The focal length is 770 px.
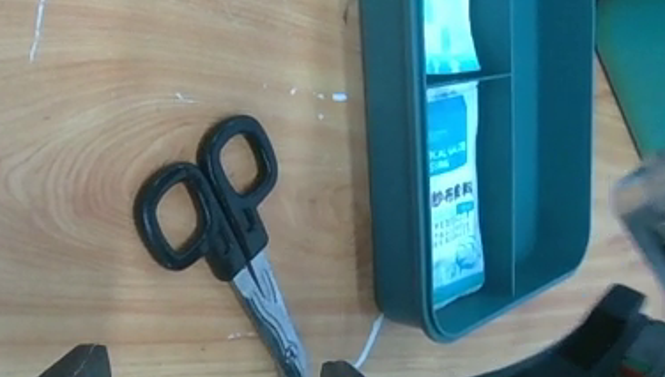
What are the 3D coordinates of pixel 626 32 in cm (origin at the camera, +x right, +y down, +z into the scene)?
(16.4, -8.6, 47.3)

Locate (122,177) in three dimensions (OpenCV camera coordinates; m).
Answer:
(-0.066, -0.003, 0.233)

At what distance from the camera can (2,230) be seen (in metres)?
0.202

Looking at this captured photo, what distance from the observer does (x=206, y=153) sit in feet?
0.838

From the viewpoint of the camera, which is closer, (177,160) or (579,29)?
(177,160)

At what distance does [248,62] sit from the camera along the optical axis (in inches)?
10.71

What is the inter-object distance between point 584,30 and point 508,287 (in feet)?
0.442

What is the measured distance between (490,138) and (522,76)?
6.0 centimetres

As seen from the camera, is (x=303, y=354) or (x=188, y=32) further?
(x=303, y=354)

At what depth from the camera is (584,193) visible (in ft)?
1.384

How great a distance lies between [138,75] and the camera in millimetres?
236

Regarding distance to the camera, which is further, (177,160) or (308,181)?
(308,181)

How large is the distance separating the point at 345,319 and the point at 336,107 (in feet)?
0.287

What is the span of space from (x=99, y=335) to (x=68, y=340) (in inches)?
0.44

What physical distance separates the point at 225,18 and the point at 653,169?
0.465ft

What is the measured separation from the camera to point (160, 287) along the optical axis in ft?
0.806

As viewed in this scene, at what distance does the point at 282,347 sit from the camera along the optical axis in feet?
0.938

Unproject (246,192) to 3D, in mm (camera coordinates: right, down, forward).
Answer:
(-31, 1, 273)

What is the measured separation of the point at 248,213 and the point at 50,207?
0.076 meters

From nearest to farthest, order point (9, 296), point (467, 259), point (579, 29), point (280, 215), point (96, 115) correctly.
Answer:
point (9, 296), point (96, 115), point (280, 215), point (467, 259), point (579, 29)

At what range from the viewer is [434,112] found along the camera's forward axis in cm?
33.8

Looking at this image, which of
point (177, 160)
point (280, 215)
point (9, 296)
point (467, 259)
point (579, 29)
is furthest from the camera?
point (579, 29)

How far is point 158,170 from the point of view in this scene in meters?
0.243
